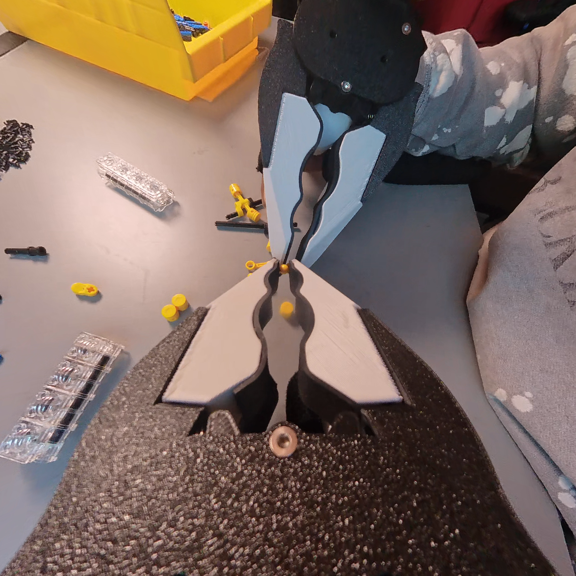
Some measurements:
Operator: Depth estimate for the point at (560,133), please.
Robot: Approximately 248 mm
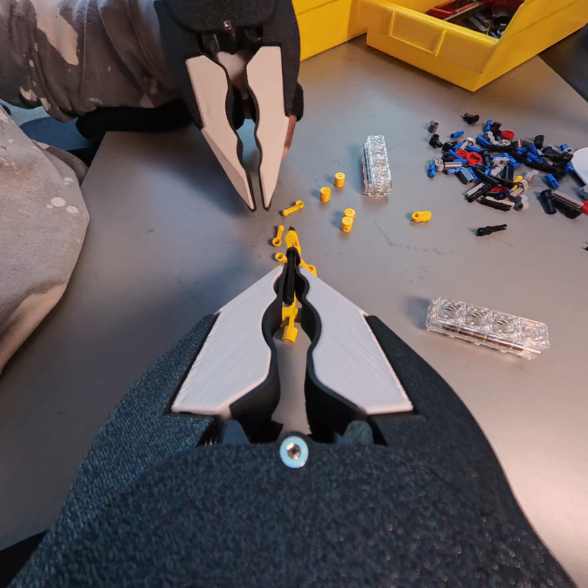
Operator: Depth estimate for the point at (508,184), please.
Robot: Approximately 225 mm
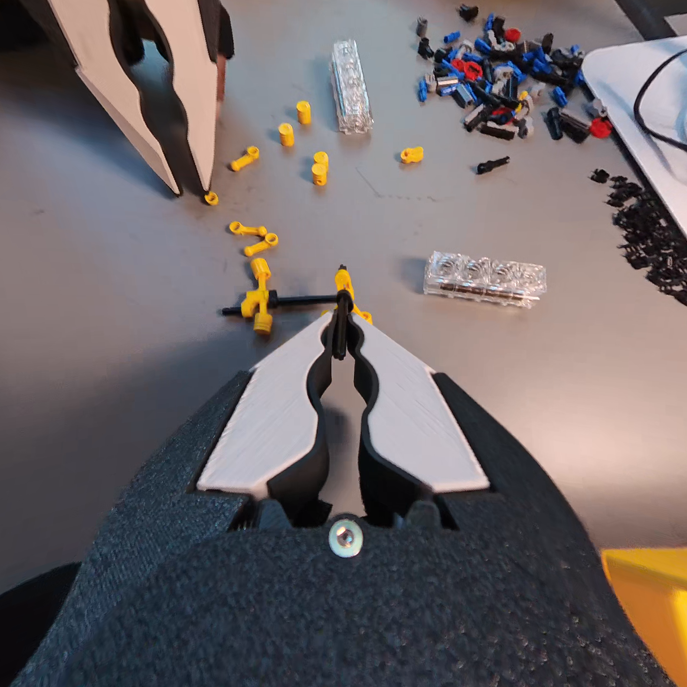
Operator: Depth estimate for the point at (310,504), please.
Robot: Approximately 149 mm
